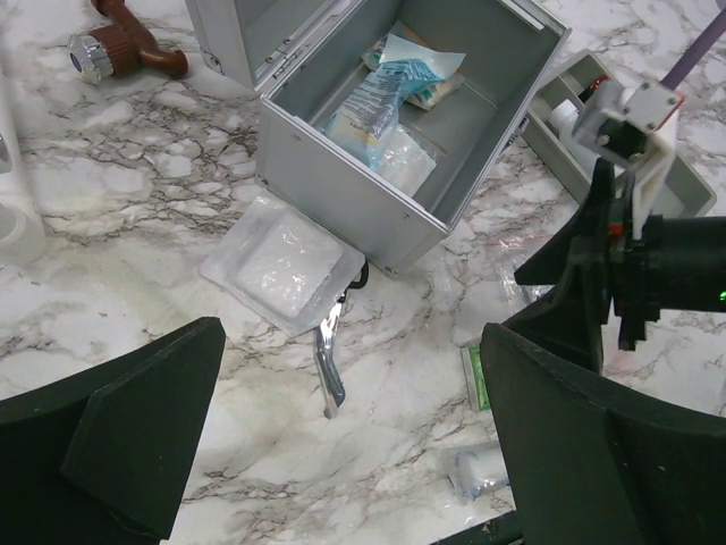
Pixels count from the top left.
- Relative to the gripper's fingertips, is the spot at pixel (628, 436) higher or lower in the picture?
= lower
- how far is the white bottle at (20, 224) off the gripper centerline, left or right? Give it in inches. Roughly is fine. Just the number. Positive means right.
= -9
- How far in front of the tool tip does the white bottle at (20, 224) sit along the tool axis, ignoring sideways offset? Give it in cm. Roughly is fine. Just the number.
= 14
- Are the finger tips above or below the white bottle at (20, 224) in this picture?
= below
